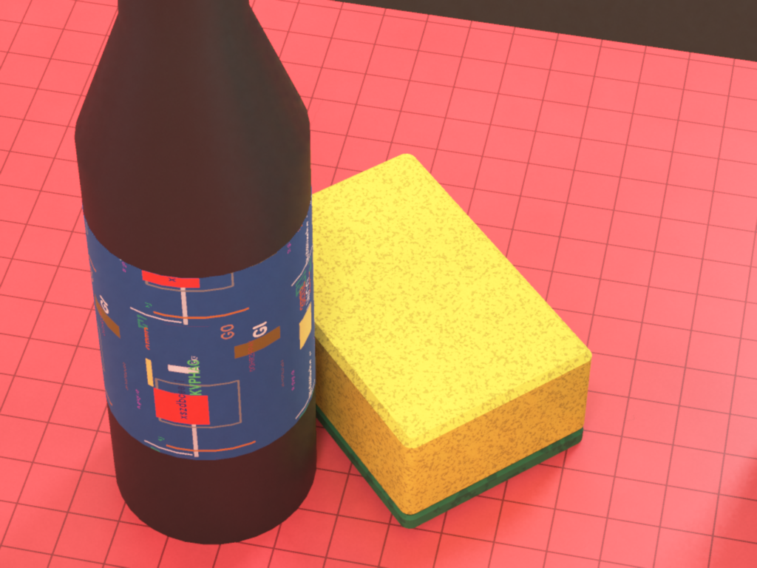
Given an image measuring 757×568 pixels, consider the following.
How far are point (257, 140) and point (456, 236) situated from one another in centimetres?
14.3

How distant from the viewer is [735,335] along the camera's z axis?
29.41 inches

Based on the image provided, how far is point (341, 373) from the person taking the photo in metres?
0.688

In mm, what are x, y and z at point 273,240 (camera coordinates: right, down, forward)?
(-27, -11, 609)

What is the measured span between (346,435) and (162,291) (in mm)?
113

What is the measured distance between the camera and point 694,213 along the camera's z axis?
0.782 m

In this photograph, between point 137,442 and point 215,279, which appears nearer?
point 215,279

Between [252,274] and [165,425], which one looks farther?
[165,425]

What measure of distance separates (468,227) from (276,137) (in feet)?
0.459

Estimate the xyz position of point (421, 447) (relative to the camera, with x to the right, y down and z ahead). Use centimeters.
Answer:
(1.2, 4.6, 66.9)

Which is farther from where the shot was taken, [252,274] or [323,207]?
[323,207]

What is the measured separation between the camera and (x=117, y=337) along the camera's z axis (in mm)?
638

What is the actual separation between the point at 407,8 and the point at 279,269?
0.706m

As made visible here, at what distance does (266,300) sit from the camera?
62.3cm

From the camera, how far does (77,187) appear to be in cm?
78.8

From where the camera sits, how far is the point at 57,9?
0.846 meters

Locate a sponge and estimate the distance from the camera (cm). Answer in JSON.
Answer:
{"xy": [433, 346], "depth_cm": 68.9}

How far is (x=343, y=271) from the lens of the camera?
2.325 ft
